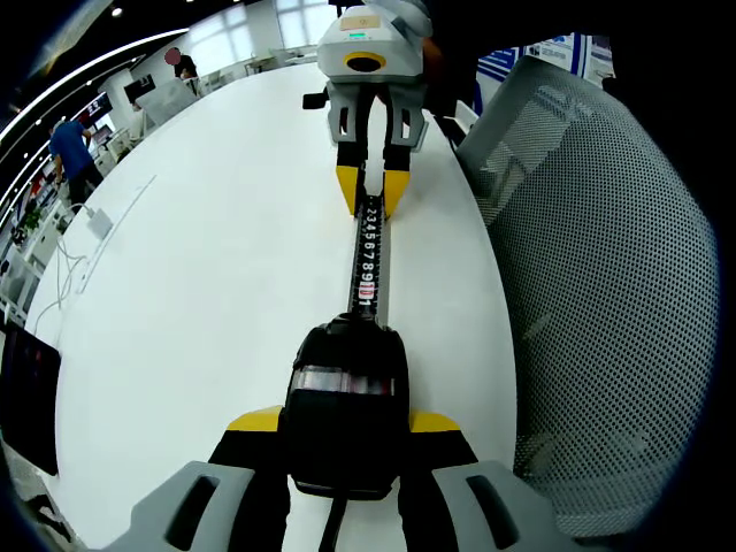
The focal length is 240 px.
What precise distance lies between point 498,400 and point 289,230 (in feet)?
0.750

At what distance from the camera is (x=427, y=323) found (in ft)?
0.559

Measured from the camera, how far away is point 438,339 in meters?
0.164

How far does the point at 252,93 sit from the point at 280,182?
2.470 feet

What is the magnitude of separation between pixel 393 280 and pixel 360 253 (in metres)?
0.035

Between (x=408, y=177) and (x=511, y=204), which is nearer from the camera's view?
(x=408, y=177)

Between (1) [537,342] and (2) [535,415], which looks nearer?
(2) [535,415]

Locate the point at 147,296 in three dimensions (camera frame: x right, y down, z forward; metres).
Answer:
(-0.229, 0.006, 0.198)

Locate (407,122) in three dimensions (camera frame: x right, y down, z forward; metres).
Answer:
(0.044, -0.141, 0.166)

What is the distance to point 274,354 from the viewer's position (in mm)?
165

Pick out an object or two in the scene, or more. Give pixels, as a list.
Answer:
- grey mesh chair (610, 288)

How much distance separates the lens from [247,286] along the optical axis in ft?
0.638

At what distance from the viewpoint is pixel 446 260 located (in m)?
0.197

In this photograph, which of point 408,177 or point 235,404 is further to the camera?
point 408,177

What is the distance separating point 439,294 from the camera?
0.181m

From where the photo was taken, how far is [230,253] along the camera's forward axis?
0.215 meters

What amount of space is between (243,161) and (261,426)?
0.368 m

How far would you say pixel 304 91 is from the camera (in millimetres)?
530
